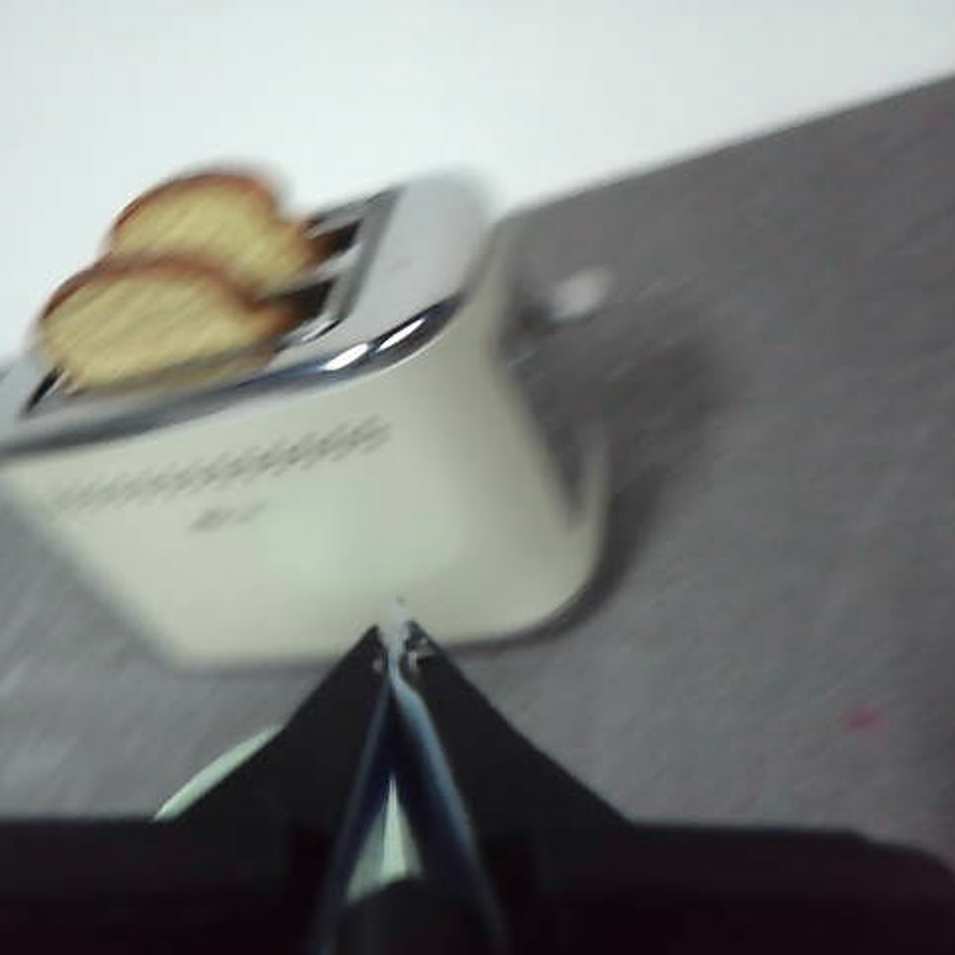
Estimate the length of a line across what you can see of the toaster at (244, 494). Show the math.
Real span ~ 23.6 cm
Endpoints: (75, 564), (543, 372)
Apparent span = sqrt((543 - 75)**2 + (564 - 372)**2) = 506 px
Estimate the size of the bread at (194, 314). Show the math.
Real span ~ 10.2 cm
Endpoints: (38, 330), (283, 305)
Apparent span = sqrt((283 - 38)**2 + (330 - 305)**2) = 246 px
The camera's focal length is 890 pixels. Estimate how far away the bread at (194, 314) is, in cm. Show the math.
Distance from the camera = focal length * real span / apparent span = 890 * 10.2 / 246 = 36.9 cm
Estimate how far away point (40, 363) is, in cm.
42.5
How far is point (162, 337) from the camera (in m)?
0.361
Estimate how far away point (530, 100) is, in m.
0.719
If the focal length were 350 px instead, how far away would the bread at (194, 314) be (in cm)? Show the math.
Distance from the camera = focal length * real span / apparent span = 350 * 10.2 / 246 = 14.5 cm
